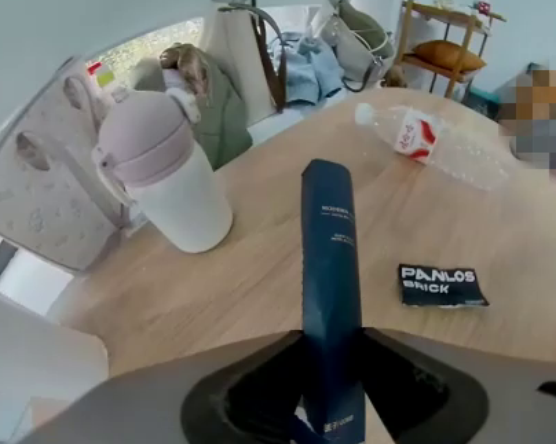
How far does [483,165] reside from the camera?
0.577ft

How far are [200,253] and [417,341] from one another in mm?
197

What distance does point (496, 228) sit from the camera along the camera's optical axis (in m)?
0.163

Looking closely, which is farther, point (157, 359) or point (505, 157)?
point (505, 157)

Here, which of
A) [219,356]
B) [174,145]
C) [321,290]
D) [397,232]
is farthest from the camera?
[397,232]

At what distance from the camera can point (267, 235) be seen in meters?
0.208

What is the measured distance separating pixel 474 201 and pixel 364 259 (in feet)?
0.596

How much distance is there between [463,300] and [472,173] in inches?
7.09

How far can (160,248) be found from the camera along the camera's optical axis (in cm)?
22.0

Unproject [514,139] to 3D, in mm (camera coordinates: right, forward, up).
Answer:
(193, 99, 77)

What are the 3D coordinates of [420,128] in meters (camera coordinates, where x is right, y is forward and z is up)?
(0.168, 0.204, 0.120)

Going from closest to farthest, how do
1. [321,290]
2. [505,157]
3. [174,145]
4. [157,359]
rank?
[321,290]
[174,145]
[157,359]
[505,157]

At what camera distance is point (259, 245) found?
0.203 metres

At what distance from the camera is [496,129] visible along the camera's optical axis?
28.7 centimetres

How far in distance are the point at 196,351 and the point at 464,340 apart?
0.228 metres

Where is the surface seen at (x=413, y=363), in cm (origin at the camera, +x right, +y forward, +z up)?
(4.4, 5.2, -4.9)

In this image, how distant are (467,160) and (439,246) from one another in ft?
0.431

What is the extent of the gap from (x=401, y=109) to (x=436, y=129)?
5.6cm

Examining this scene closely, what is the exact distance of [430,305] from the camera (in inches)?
5.42

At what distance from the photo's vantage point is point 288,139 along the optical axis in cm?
30.1

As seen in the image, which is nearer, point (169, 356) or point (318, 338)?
point (318, 338)

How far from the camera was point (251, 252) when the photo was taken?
0.657ft

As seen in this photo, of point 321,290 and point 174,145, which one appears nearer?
point 321,290
